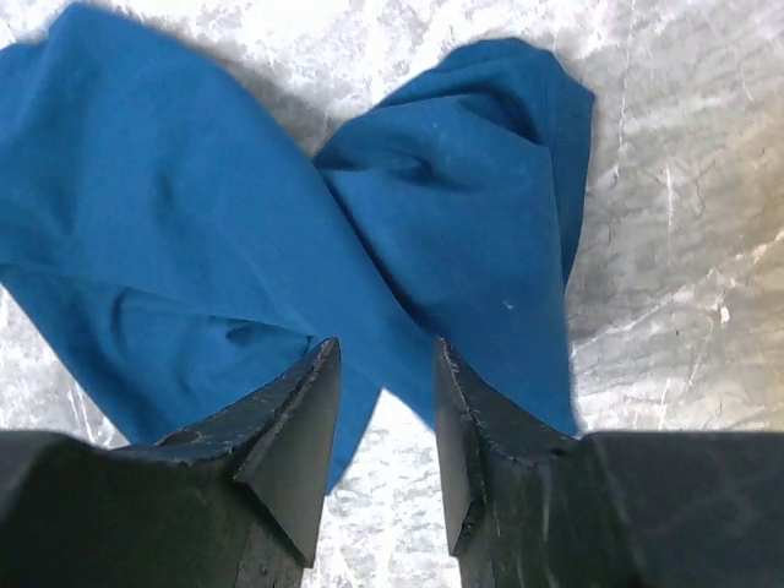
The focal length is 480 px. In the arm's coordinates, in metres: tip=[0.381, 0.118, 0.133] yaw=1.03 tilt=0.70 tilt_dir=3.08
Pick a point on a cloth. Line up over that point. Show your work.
Cloth: pixel (180, 254)
Where the gripper would land: (445, 299)
Gap right in the picture: about -0.172 m
Gap up in the picture: about 0.004 m
Picture right, in the arm's axes = (cos(yaw), sin(yaw)) = (cos(1.03), sin(1.03)) = (0.515, 0.857)
Picture up, in the arm's axes = (-sin(yaw), cos(yaw)) = (-0.857, 0.515)
Move = gap right * picture right + gap up * picture up = -0.172 * (0.515, 0.857) + 0.004 * (-0.857, 0.515) = (-0.092, -0.145) m
New position = tip + move = (0.381, 0.118) + (-0.092, -0.145) = (0.289, -0.027) m
Distance to move = sqrt((-0.092)^2 + (-0.145)^2) = 0.172 m
Lined up to begin with (within 0.02 m)? 0.172 >= 0.02, so no
